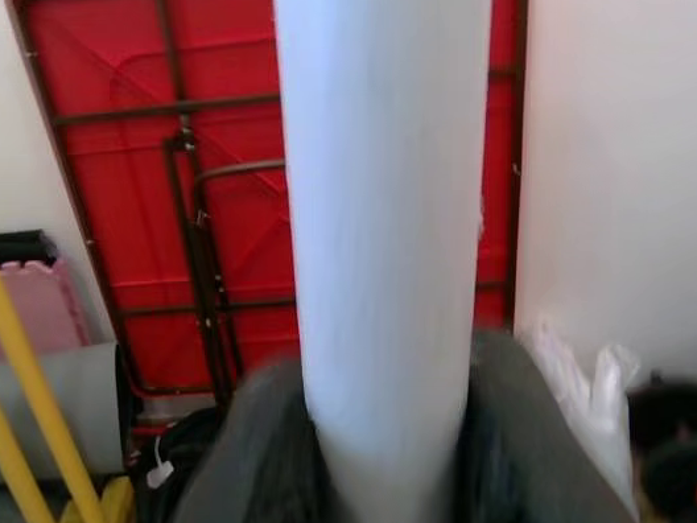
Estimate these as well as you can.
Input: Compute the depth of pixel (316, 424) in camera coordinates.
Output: That's 72 millimeters.
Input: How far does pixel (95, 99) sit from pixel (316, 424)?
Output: approx 976 millimeters
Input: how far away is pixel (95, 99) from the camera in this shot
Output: About 894 millimeters.
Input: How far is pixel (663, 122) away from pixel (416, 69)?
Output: It comes to 1039 millimeters.
